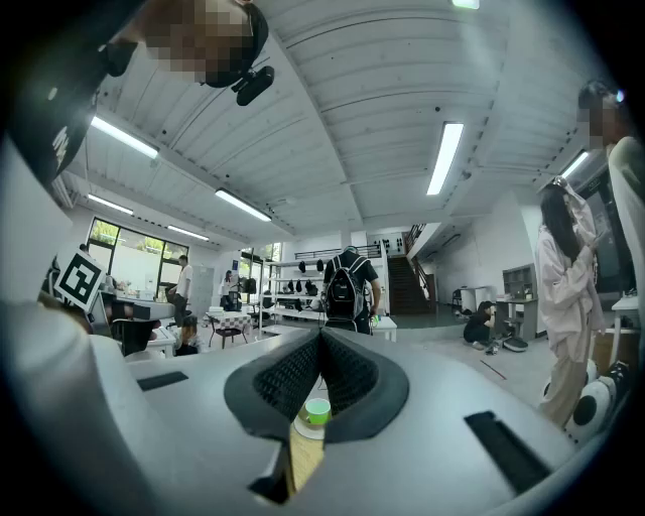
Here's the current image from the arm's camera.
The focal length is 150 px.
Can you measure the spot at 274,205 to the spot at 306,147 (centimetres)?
155 centimeters
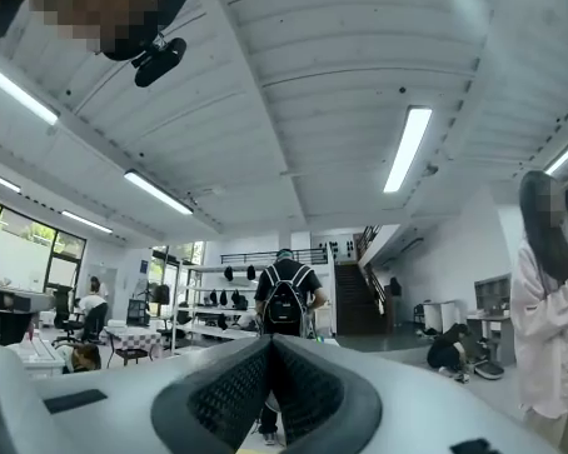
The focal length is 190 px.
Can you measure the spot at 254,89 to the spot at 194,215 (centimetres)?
263 centimeters
